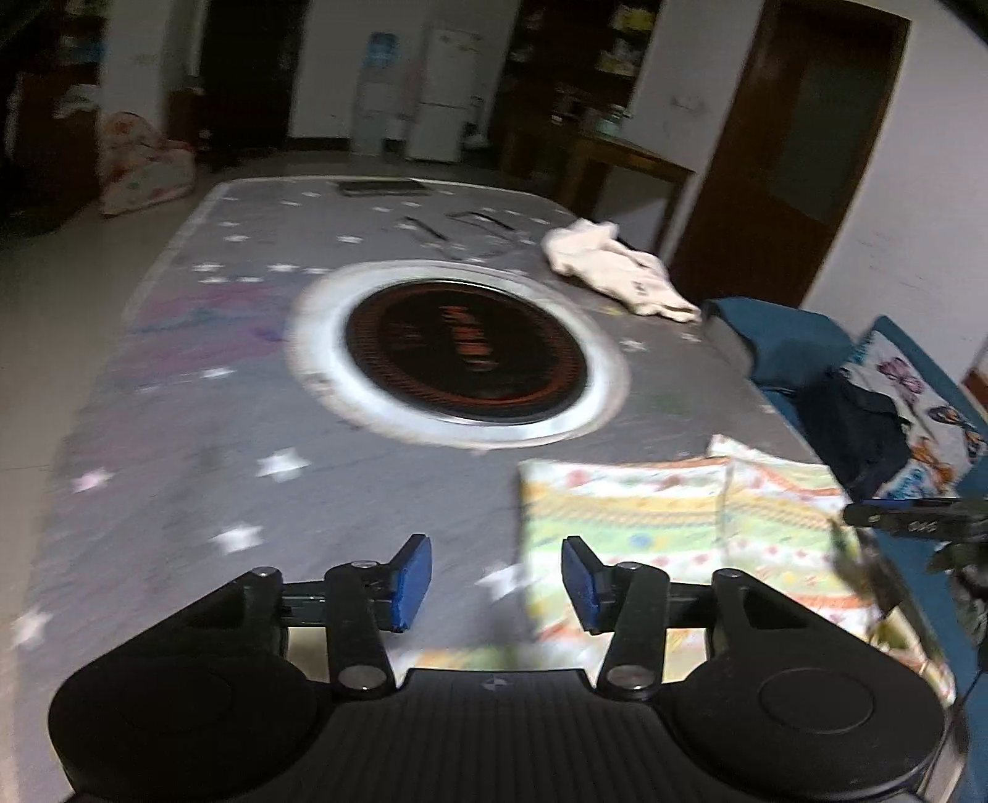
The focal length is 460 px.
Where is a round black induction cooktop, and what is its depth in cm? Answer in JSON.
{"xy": [461, 349], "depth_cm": 40.9}
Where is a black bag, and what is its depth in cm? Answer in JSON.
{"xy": [852, 425], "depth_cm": 94.0}
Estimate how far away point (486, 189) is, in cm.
85.6
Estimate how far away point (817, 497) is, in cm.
33.6
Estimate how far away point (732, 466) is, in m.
0.33
